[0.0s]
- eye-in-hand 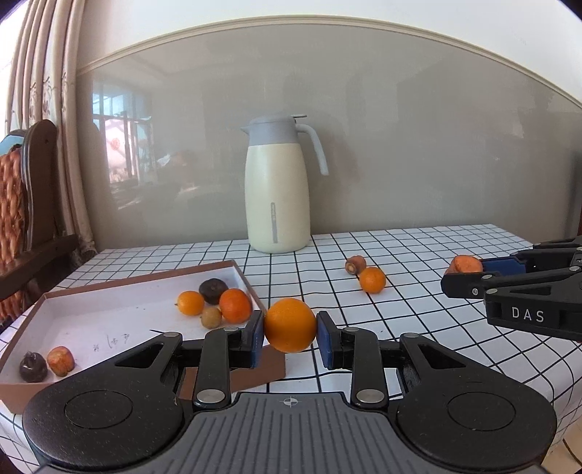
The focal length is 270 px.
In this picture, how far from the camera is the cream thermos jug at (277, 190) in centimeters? Roughly 50.5 cm.
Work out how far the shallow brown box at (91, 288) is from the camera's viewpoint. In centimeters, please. Roughly 32.9 cm.
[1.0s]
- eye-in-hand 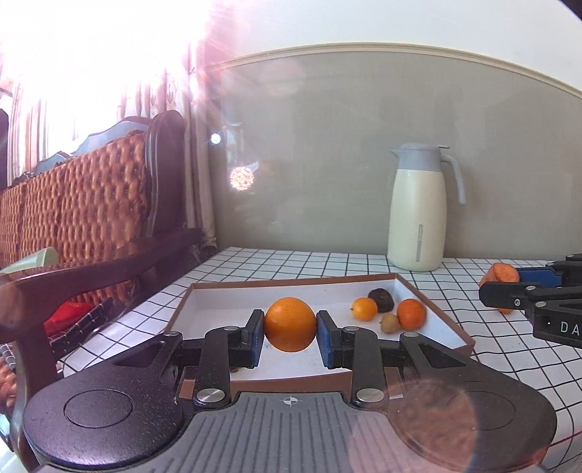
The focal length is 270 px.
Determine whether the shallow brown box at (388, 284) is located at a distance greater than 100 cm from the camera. No.
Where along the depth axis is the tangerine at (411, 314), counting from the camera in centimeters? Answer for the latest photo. Roughly 32.6 cm.
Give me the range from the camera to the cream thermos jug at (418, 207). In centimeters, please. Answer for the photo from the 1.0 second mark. Roughly 51.0 cm.
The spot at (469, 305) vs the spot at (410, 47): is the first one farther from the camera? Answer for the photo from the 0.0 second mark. No.
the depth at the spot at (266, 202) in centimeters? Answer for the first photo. Roughly 51.1 cm.
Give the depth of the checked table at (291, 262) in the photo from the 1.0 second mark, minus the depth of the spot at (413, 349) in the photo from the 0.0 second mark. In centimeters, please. 54.6 cm.
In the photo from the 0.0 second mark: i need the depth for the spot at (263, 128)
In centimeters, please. Roughly 47.9 cm.
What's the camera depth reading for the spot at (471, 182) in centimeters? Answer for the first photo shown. Roughly 65.2 cm.
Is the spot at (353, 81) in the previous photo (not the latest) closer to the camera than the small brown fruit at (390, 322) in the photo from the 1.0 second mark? No.
